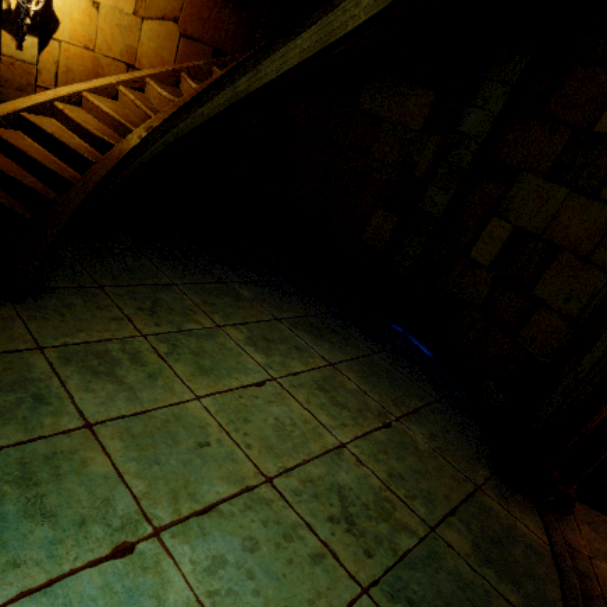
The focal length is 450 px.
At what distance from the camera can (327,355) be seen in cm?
620

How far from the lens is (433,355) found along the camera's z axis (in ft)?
24.3

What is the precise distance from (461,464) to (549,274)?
2.69m

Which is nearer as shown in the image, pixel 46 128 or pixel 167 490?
pixel 167 490

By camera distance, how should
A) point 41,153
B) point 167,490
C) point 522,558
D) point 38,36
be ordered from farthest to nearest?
point 38,36 → point 41,153 → point 522,558 → point 167,490

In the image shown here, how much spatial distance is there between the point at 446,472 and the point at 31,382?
4.27 metres

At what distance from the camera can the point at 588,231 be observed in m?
5.81

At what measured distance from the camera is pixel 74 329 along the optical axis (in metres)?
4.48

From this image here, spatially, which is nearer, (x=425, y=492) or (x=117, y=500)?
(x=117, y=500)

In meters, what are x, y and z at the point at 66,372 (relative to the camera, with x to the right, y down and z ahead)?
(-2.21, 0.65, 3.86)

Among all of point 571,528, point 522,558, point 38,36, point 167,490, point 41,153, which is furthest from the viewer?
point 38,36

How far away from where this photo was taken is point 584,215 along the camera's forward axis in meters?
5.91

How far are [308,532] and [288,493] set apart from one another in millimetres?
378

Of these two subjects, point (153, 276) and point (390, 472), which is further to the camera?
point (153, 276)

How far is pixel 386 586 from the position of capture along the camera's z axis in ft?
10.6

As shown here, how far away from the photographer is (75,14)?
6.37 metres

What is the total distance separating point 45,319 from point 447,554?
4.49m

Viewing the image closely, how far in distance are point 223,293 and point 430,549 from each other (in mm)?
4366

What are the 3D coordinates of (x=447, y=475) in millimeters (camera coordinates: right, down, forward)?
(1530, 1882, 4819)

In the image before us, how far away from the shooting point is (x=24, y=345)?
395 centimetres

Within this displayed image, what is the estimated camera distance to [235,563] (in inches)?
114

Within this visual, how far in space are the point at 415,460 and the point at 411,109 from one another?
214 inches

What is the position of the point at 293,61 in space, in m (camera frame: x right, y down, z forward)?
(-0.16, -2.72, 5.50)
